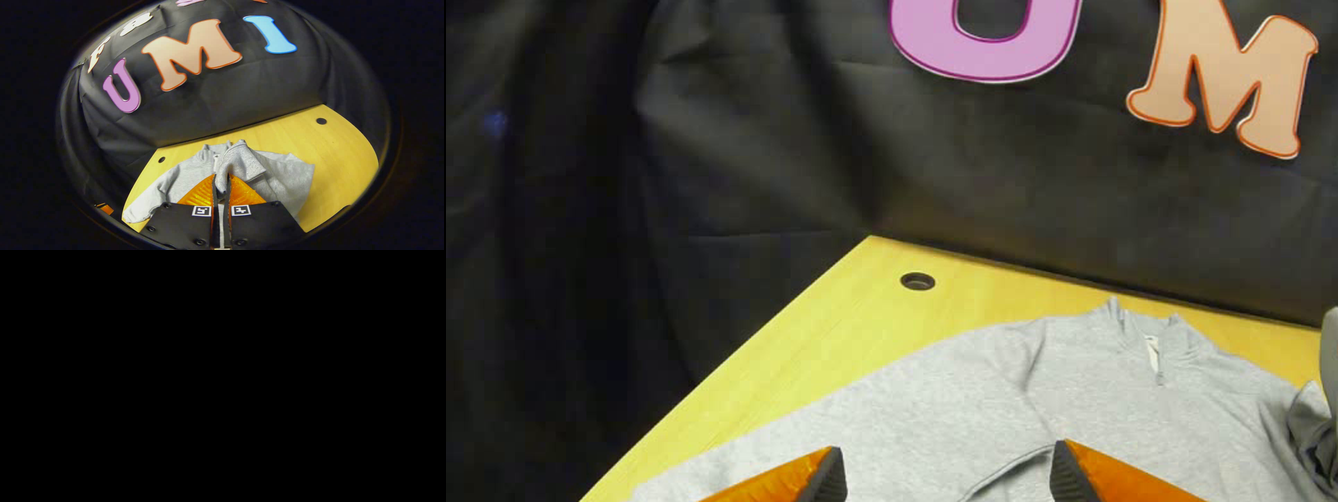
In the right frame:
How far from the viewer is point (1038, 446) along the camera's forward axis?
0.285m

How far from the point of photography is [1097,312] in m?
0.525

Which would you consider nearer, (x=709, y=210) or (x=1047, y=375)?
(x=1047, y=375)

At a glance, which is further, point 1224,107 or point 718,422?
point 1224,107

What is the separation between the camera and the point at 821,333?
0.502m

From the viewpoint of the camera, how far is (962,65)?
0.548 meters

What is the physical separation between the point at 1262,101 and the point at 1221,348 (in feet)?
1.432

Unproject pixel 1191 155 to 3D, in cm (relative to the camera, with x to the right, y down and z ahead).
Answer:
(43.7, -17.4, 47.4)

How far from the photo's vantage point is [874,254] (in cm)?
71.5

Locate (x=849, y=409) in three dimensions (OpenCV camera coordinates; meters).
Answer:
(-0.045, 0.172, 0.367)

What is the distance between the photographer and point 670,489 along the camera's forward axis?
24.9cm

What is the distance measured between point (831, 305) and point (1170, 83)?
0.609 m

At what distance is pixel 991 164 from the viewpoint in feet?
2.003

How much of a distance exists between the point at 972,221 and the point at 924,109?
22.5 centimetres

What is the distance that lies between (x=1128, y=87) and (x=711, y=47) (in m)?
0.668

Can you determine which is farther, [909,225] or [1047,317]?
[909,225]

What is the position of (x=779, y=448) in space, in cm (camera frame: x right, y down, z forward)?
(-10.7, 19.6, 31.6)

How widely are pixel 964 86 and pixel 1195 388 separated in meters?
0.578

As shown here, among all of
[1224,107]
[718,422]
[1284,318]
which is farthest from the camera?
[1284,318]

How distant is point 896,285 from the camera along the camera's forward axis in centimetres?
61.6

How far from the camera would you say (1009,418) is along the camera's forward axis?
326 mm

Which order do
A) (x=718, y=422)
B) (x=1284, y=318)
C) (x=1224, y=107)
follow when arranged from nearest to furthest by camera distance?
1. (x=718, y=422)
2. (x=1224, y=107)
3. (x=1284, y=318)

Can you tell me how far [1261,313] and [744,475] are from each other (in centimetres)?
83.4
